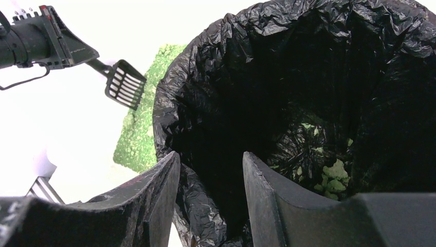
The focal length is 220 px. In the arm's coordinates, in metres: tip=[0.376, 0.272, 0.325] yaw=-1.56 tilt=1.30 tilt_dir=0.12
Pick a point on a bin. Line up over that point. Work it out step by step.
Bin: pixel (308, 51)
Spot straight below the gripper: (274, 196)
Error right in the image: about 0.079 m
Error up in the image: about 0.134 m
Image right, in the arm's axes = (cos(yaw), sin(yaw)) = (cos(-1.56), sin(-1.56)) = (0.011, -1.000)
Image up, in the arm's axes = (-sin(yaw), cos(yaw)) = (1.000, 0.011)
Move = error right * image right + error up * image up = 0.079 * (0.011, -1.000) + 0.134 * (1.000, 0.011) = (0.135, -0.078) m
Target = tip + move = (0.376, 0.272) + (0.135, -0.078) = (0.511, 0.194) m
Distance to move = sqrt(0.135^2 + (-0.078)^2) = 0.156 m
Lined up to begin with (within 0.02 m)? 0.156 >= 0.02, so no
